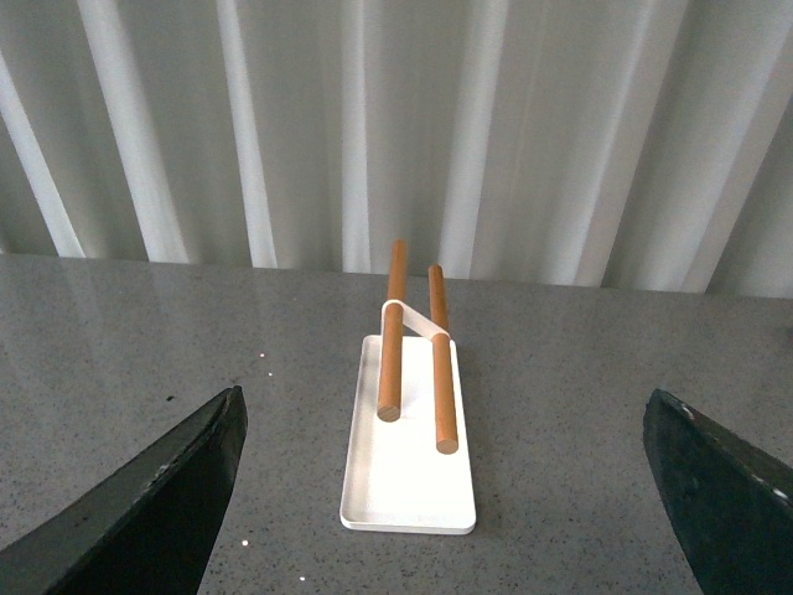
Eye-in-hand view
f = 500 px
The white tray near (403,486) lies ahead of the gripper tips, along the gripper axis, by 19.8 cm.
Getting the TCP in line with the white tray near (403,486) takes 0.3 cm left and 26.1 cm down.
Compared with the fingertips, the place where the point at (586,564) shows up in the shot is lower.
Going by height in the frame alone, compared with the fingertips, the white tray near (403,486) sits lower.
